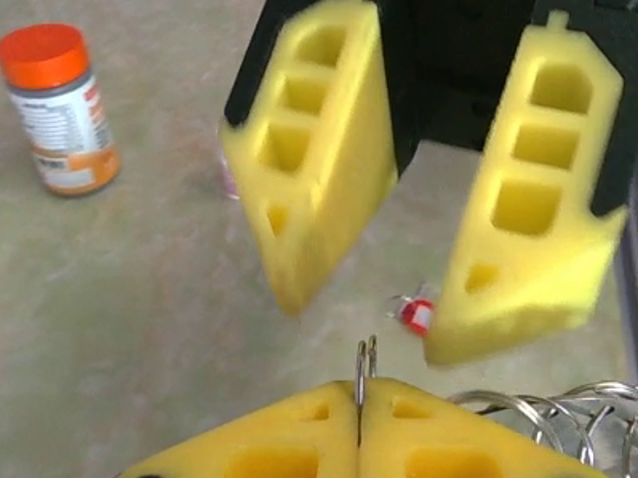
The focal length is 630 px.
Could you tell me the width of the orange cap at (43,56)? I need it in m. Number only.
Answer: 0.048
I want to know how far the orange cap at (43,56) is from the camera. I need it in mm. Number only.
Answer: 376
